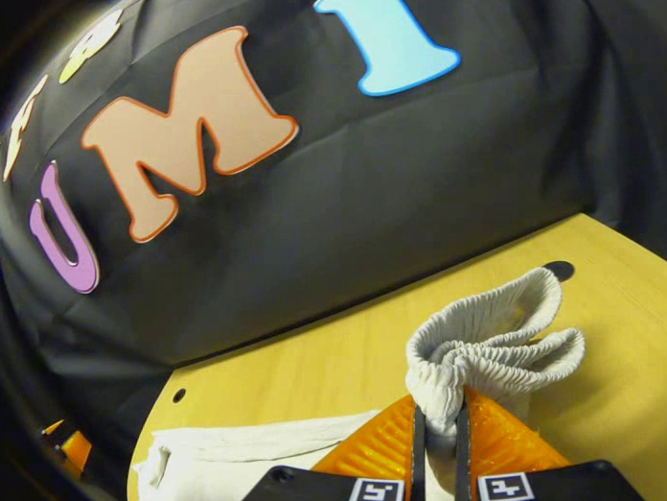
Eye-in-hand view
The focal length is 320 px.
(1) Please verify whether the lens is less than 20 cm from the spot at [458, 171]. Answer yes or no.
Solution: No
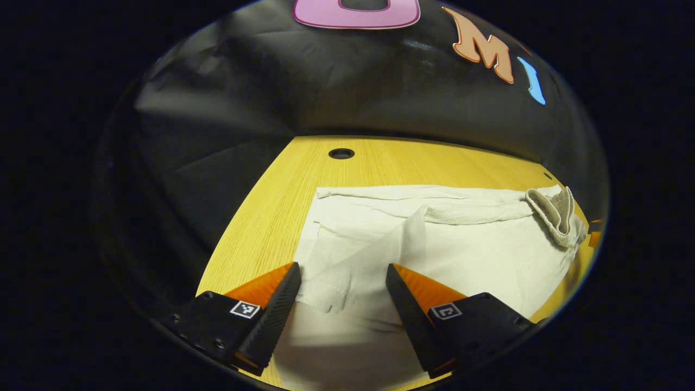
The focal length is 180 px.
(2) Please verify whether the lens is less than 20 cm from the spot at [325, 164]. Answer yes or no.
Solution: No
